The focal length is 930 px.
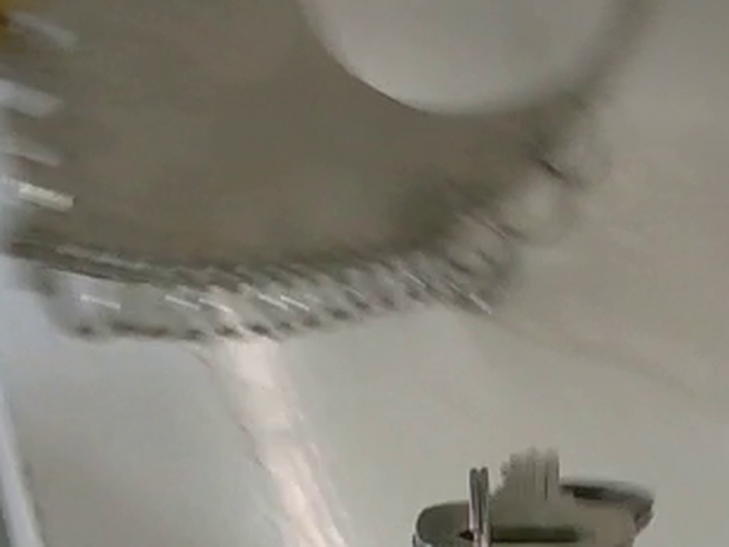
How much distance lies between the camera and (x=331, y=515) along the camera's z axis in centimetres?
25.2

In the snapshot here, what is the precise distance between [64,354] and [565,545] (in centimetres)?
22.4

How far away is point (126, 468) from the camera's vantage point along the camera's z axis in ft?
0.902

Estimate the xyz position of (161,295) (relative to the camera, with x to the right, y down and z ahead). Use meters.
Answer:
(-0.059, 0.007, 0.282)

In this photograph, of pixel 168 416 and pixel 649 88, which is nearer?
pixel 649 88

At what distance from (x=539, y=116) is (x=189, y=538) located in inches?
5.99

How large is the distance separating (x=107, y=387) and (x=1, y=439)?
0.038 m

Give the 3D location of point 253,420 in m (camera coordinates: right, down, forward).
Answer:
(-0.030, 0.041, 0.265)

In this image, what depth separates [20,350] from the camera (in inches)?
11.61

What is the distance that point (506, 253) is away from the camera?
25.0 centimetres

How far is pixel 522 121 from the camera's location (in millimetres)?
255

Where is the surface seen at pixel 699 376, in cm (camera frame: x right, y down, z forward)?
(8.4, 2.6, 22.6)

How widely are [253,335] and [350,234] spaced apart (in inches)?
1.59

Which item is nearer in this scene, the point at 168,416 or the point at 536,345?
the point at 536,345

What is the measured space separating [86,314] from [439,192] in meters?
0.114

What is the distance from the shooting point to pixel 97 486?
10.90 inches

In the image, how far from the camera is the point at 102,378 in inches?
11.16

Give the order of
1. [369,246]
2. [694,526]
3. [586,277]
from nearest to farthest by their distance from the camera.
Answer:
[694,526] → [586,277] → [369,246]

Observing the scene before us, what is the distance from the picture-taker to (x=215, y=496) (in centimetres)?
26.4

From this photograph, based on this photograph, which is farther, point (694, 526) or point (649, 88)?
point (649, 88)

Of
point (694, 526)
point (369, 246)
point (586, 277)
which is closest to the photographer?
point (694, 526)

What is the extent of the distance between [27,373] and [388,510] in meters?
0.121

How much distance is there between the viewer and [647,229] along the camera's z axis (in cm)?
23.8
